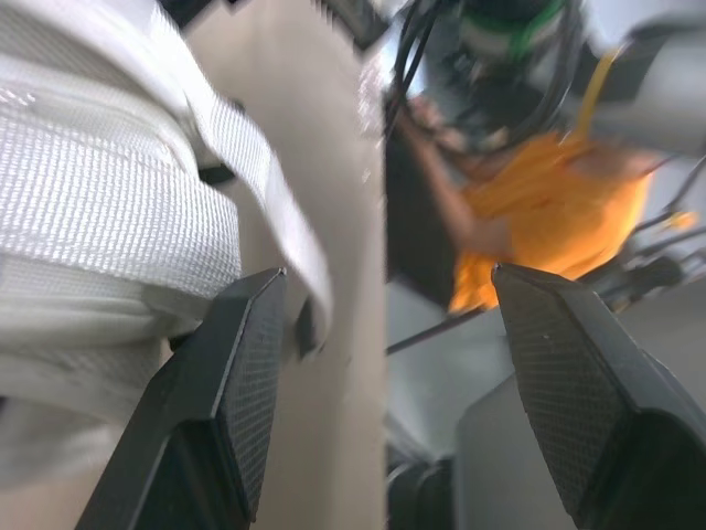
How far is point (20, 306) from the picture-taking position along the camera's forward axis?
0.066m

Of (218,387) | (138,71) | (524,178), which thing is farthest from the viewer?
(524,178)

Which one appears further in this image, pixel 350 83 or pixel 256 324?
pixel 350 83

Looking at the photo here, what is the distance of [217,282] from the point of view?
89mm

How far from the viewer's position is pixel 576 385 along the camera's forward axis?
68 mm

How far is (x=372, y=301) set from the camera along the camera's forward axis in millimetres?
212

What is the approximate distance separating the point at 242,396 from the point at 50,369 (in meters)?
0.035

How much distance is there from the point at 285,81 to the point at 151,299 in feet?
0.581

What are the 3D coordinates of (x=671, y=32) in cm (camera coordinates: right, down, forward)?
(17.0, -12.4, 23.2)

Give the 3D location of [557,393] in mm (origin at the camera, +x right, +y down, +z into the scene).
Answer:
(35, 22, 74)

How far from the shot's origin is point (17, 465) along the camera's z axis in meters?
0.073

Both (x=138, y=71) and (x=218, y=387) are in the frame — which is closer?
(x=218, y=387)

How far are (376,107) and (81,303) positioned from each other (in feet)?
0.858

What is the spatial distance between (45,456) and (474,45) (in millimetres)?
269

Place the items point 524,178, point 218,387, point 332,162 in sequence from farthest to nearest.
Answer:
point 524,178, point 332,162, point 218,387

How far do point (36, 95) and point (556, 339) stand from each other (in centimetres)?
9.9

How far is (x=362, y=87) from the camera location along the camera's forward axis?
29.5cm

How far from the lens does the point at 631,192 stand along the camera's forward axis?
93.4cm

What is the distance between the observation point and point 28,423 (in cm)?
7.5

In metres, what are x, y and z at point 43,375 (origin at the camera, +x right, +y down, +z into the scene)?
(-0.052, 0.019, 0.072)

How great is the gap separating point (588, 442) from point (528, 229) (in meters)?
0.968

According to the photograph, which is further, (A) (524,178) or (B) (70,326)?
(A) (524,178)

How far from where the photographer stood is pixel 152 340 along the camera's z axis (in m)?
0.086
